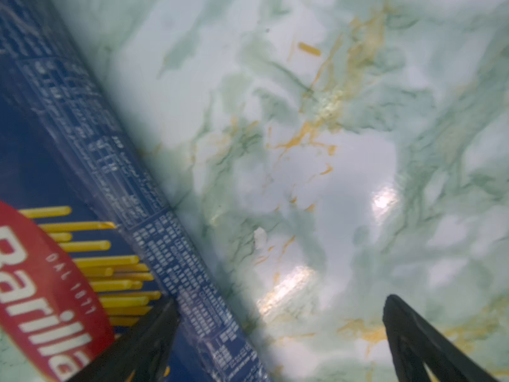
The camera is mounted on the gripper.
**What lateral offset do the fingertips have to make up to be aligned with the Barilla pack at 74,244? (in centimeters) A rough figure will do.**
Left 7 centimeters

**What vertical jog, in the gripper's own frame, puts the fingertips in line with the Barilla pack at 74,244? (in centimeters) A rough figure will do.**
Up 4 centimeters

